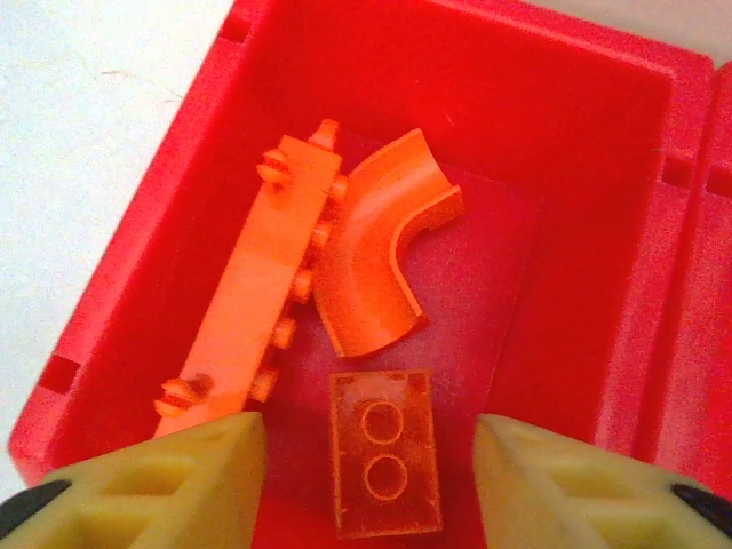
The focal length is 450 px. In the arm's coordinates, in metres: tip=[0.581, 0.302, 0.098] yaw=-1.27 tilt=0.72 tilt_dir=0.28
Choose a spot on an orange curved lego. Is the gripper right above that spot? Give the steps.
Orange curved lego: at (400, 195)
Where the gripper would land: (366, 423)
Error right in the image ≈ 0.011 m
Error up in the image ≈ 0.074 m
Image right, in the arm's axes = (cos(yaw), sin(yaw)) = (cos(-1.27), sin(-1.27)) = (0.296, -0.955)
Image up, in the arm's axes = (-sin(yaw), cos(yaw)) = (0.955, 0.296)
Move = error right × image right + error up × image up = 0.011 × (0.296, -0.955) + 0.074 × (0.955, 0.296) = (0.074, 0.011) m
Target = tip + move = (0.581, 0.302) + (0.074, 0.011) = (0.655, 0.313) m
Length of the move = √(0.074² + 0.011²) = 0.075 m
Lined up (within 0.02 m)? 0.075 ≥ 0.02, so no
